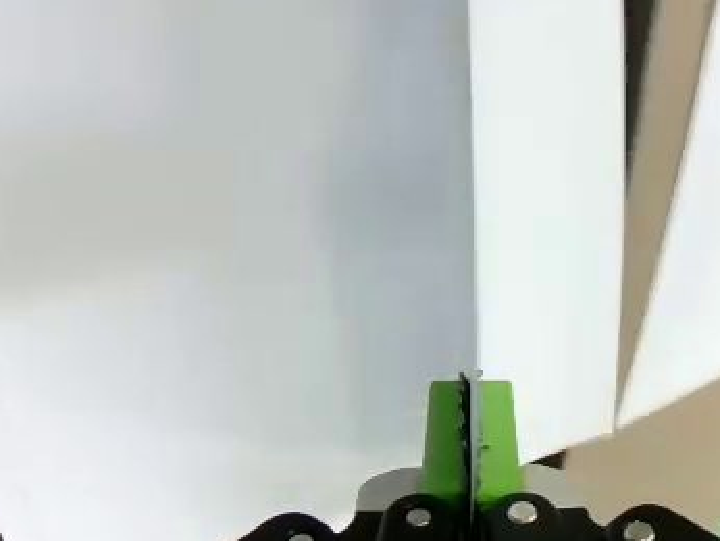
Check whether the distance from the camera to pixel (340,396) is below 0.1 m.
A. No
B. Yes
A. No
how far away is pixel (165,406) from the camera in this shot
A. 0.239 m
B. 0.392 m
A. 0.239 m
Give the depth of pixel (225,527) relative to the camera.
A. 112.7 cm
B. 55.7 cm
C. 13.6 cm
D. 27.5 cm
D. 27.5 cm
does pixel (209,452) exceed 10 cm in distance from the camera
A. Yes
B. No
A. Yes
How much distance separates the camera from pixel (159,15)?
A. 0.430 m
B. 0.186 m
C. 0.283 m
B. 0.186 m
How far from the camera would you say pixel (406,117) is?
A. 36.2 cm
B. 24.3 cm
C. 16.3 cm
B. 24.3 cm
